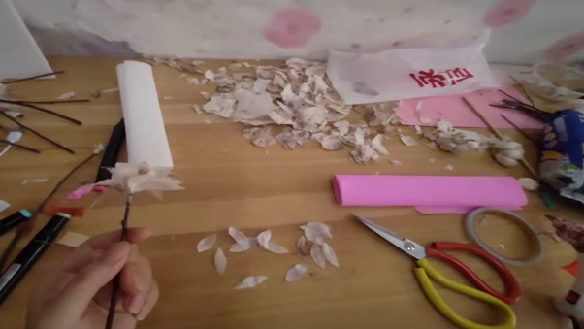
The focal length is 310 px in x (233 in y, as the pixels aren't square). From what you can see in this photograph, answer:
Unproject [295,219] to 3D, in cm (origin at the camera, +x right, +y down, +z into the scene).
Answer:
(0.2, 8.3, 36.6)

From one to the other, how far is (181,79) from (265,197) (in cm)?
29.4

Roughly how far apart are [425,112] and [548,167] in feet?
0.631

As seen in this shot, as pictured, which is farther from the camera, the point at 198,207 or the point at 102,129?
the point at 102,129

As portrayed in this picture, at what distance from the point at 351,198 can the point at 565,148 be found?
1.101 feet

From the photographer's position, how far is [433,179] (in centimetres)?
41.7

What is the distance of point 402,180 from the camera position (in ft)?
1.345

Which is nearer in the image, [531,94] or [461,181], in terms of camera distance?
[461,181]

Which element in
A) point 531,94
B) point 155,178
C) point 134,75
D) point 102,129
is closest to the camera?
point 155,178

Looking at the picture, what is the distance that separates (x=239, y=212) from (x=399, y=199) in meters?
0.204

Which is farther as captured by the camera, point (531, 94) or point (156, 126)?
point (531, 94)

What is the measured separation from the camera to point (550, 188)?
47.2cm

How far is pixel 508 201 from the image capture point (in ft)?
1.462

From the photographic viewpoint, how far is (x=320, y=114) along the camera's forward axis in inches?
18.03

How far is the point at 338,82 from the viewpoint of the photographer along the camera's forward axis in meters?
0.532

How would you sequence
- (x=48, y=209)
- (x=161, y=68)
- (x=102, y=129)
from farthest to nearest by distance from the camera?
(x=161, y=68) > (x=102, y=129) > (x=48, y=209)

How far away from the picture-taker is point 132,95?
15.86 inches

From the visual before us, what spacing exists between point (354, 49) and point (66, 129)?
1.684 feet

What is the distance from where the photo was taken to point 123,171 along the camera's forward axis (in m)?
0.198

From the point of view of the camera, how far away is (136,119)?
1.249ft

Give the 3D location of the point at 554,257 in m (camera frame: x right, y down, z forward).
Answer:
(0.306, 0.142, 0.408)

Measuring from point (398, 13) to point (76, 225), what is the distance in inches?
24.18

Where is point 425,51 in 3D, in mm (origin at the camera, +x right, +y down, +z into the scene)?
(219, -249, 507)
